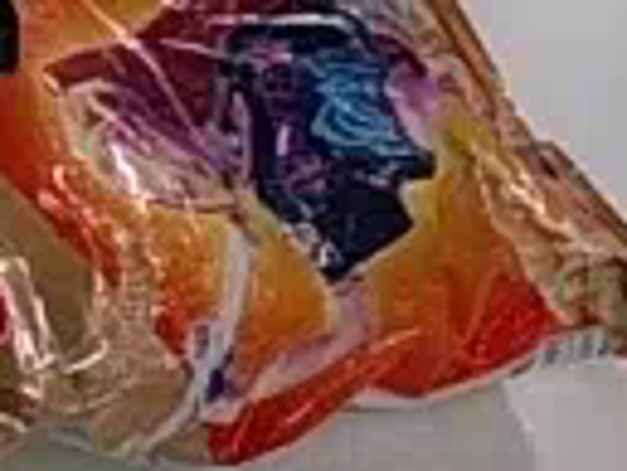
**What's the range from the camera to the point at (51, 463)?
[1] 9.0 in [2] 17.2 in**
[1] 9.0 in

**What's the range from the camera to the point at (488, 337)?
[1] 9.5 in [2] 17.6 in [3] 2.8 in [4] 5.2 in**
[1] 9.5 in

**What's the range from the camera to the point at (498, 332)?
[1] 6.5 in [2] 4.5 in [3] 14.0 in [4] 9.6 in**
[4] 9.6 in

